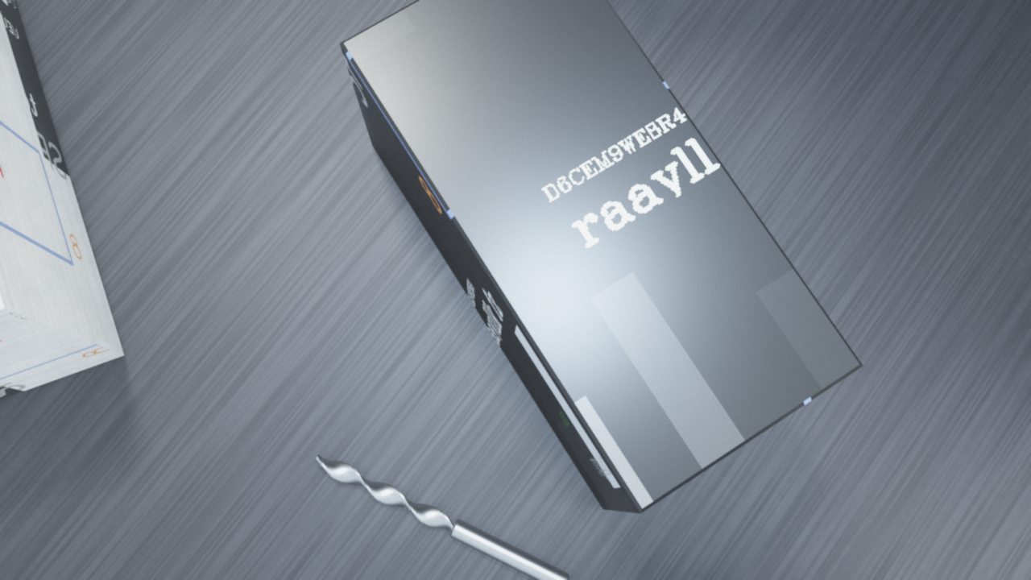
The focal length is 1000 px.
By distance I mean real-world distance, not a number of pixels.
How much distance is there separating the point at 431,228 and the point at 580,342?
0.249ft

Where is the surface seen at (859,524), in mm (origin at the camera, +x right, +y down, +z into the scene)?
(98, 67, 285)

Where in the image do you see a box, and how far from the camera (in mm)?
(594, 235), 226 mm

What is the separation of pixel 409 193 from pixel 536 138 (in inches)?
2.44

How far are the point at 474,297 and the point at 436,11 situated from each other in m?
0.081

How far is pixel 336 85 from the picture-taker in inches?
12.09

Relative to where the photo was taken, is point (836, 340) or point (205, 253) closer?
point (836, 340)

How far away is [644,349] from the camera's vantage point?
0.724ft

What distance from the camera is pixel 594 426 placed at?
217mm

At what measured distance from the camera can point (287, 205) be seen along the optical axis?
0.981ft

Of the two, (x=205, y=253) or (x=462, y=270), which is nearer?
(x=462, y=270)

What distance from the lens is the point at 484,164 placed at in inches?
8.99

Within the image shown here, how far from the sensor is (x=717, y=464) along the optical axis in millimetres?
287

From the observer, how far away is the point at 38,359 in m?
0.261

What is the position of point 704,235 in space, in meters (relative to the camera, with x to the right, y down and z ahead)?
(0.043, -0.012, 0.226)

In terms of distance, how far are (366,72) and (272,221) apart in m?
0.082

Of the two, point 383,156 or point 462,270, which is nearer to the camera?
point 462,270

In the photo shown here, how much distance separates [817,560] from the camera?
28.3 cm
